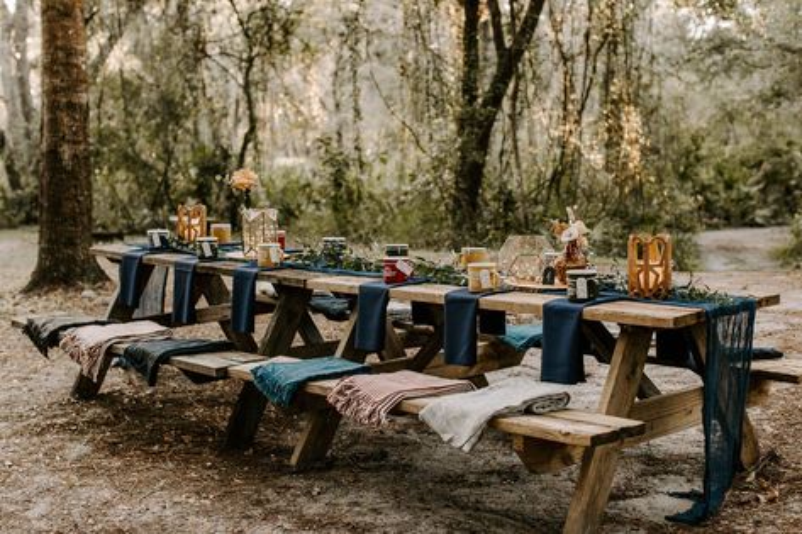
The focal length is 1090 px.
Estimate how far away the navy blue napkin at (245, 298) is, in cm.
462.5
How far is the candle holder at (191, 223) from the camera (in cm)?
565.2
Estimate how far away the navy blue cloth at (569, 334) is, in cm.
344.5
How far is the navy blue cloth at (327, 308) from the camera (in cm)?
550.4
